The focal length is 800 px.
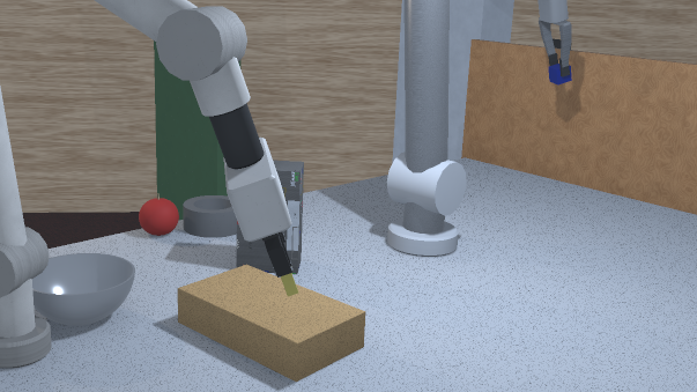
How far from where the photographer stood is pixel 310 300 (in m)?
1.09

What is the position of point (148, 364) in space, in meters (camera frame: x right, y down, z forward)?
(-0.254, 0.215, 1.006)

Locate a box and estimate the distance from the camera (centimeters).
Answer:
[272, 320], 102.6 centimeters

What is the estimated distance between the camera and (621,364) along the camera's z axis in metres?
1.08

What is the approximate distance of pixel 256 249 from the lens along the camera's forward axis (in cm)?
130.9

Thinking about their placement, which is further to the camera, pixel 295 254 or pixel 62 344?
pixel 295 254

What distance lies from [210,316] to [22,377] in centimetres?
24.9

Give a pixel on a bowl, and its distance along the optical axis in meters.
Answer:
[82,280], 1.181 meters

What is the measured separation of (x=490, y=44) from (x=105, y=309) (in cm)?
130.6

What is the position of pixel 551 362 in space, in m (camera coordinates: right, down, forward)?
(0.266, 0.218, 1.074)

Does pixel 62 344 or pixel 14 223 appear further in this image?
pixel 62 344

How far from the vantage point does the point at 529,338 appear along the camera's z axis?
1.14 m

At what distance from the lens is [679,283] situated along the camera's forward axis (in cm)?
136.6

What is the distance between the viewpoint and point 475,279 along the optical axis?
133.9 cm

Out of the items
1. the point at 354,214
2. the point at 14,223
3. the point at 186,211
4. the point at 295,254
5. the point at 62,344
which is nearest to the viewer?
the point at 14,223

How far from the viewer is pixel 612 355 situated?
3.619 feet

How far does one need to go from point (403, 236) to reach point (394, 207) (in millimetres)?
278

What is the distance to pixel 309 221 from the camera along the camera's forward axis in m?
1.59

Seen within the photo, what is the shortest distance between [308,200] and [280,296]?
63.6 centimetres
